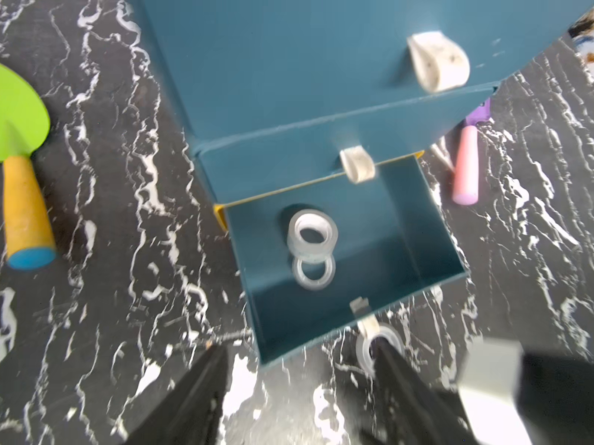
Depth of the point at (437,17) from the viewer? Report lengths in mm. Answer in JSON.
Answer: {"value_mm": 83}
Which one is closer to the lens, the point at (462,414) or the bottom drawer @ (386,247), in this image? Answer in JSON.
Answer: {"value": "point at (462,414)"}
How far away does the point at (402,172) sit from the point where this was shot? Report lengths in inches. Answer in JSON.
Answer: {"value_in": 9.9}
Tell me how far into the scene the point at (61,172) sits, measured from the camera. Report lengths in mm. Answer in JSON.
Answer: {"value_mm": 240}
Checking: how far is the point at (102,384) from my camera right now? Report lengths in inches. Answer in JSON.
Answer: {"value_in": 8.0}
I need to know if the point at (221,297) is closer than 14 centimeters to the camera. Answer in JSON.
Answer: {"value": false}
